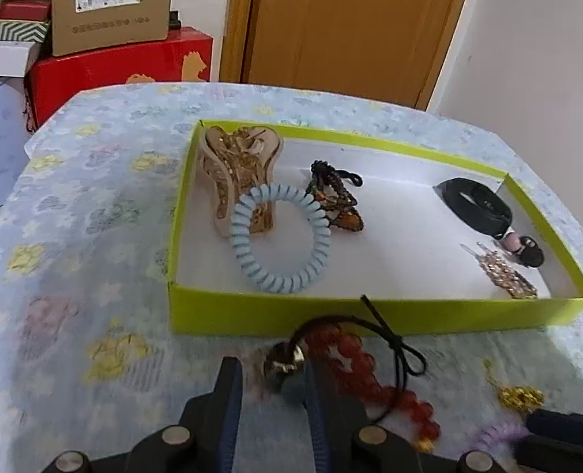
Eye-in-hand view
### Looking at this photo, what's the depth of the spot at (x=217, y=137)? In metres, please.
0.191 m.

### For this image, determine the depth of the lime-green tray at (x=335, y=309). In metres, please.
Roughly 0.141 m.

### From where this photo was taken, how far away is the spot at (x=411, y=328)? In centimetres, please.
16.5 cm from the camera.

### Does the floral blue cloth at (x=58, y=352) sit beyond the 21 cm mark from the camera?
No

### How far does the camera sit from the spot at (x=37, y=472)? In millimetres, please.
Roughly 86 mm.

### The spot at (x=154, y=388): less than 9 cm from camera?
No

